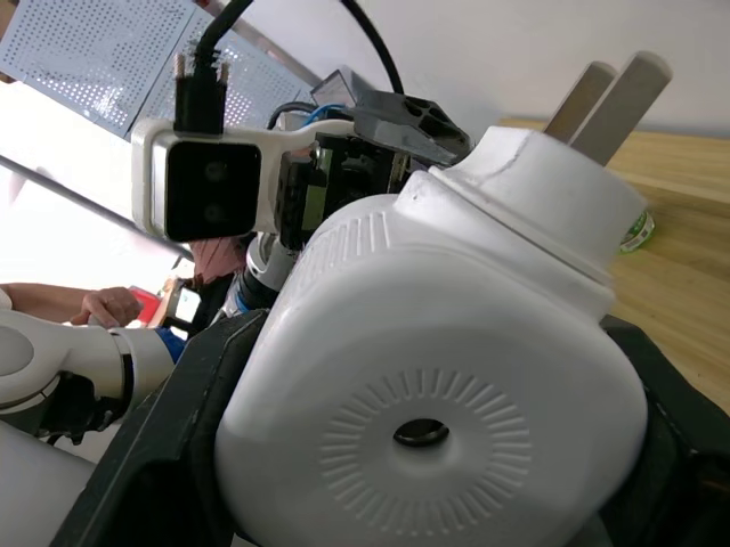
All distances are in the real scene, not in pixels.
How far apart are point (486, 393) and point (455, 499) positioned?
0.063 feet

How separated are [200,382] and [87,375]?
295mm

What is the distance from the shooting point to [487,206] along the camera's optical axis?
0.205 ft

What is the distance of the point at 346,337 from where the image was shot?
5.9cm

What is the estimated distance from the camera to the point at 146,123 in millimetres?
172

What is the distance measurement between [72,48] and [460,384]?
155.6 cm

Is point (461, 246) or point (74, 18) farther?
point (74, 18)

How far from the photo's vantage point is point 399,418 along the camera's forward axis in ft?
0.210

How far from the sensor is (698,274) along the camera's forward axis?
339 millimetres

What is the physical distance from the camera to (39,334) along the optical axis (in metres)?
0.293

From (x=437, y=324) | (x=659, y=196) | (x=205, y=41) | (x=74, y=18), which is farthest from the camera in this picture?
(x=74, y=18)

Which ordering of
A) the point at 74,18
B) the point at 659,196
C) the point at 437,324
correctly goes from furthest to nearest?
the point at 74,18 > the point at 659,196 > the point at 437,324

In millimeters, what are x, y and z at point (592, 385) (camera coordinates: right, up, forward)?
(31, -16, 61)

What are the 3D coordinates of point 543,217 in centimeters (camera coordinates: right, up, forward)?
(2.5, 0.7, 6.2)

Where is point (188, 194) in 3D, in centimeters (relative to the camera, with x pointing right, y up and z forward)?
(-7.0, 3.0, 17.7)

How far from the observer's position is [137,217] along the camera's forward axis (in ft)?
0.594

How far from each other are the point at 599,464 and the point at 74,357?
33.7cm

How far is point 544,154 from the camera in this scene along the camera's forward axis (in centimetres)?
6.2

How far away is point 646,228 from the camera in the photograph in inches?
15.07

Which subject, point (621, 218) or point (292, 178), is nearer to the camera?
point (621, 218)

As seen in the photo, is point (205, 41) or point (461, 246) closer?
point (461, 246)

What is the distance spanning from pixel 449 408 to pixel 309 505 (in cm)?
2.5

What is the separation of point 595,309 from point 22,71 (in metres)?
1.604
